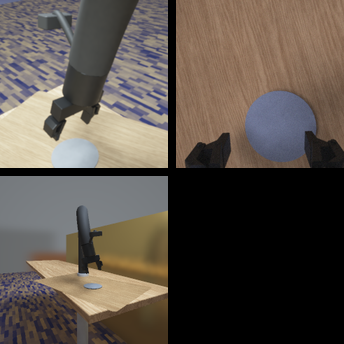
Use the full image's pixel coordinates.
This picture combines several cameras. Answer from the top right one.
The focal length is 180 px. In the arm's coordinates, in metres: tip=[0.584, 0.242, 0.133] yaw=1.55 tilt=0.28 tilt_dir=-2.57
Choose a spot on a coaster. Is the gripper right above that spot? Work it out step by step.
Coaster: pixel (279, 125)
Where the gripper would land: (277, 123)
Error right in the image ≈ 0.003 m
Error up in the image ≈ -0.003 m
Image right, in the arm's axes = (cos(yaw), sin(yaw)) = (cos(1.55), sin(1.55)) = (0.021, 1.000)
Image up, in the arm's axes = (-sin(yaw), cos(yaw)) = (-1.000, 0.021)
Move = error right × image right + error up × image up = 0.003 × (0.021, 1.000) + (-0.003) × (-1.000, 0.021) = (0.003, 0.003) m
New position = tip + move = (0.584, 0.242) + (0.003, 0.003) = (0.587, 0.245) m
Distance to move = √(0.003² + 0.003²) = 0.004 m
Lined up (within 0.02 m)? 0.004 < 0.02, so yes
